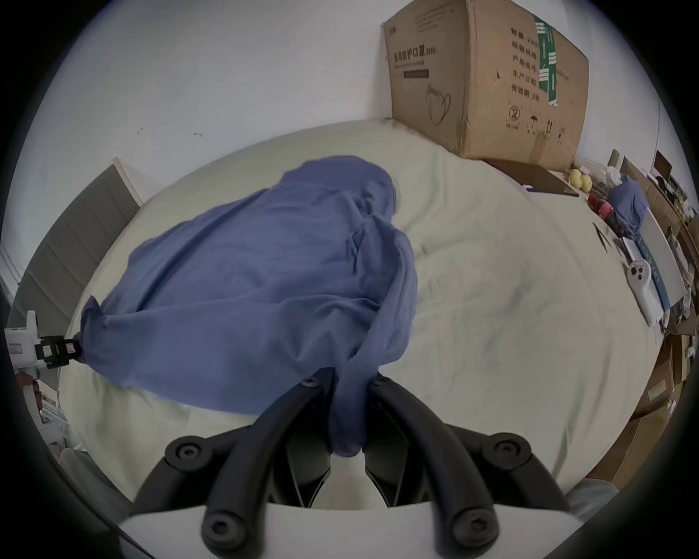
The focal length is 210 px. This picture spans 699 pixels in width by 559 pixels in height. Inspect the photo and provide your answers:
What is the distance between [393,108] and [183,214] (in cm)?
98.1

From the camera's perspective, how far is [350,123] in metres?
0.725

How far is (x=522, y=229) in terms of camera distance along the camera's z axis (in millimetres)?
238

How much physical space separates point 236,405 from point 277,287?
126 millimetres

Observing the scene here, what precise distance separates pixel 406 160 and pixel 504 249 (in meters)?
0.296

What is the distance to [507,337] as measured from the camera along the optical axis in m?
0.158

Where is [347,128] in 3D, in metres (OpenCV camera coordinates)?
(-0.008, -0.585, 0.661)

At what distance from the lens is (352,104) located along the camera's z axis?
71.5 cm

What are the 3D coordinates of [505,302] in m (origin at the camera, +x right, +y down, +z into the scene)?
(0.165, 0.023, 0.179)

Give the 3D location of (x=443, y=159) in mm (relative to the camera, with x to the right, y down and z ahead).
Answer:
(217, -279, 395)

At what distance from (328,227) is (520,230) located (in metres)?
0.285

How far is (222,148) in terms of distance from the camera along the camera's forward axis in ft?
2.538

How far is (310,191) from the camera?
0.993 feet

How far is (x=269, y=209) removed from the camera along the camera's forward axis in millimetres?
292

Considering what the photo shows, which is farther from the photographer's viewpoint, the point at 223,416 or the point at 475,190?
the point at 475,190

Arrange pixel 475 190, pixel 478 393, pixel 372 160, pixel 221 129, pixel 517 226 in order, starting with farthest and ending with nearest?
pixel 221 129, pixel 372 160, pixel 475 190, pixel 517 226, pixel 478 393

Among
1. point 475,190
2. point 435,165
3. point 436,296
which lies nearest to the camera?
point 436,296

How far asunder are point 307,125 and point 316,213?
813 mm

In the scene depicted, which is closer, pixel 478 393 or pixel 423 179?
pixel 478 393

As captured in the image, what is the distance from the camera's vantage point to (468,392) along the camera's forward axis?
138mm

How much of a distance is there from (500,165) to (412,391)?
0.558 meters

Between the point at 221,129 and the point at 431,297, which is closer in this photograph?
the point at 431,297

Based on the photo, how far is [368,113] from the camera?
0.757 metres
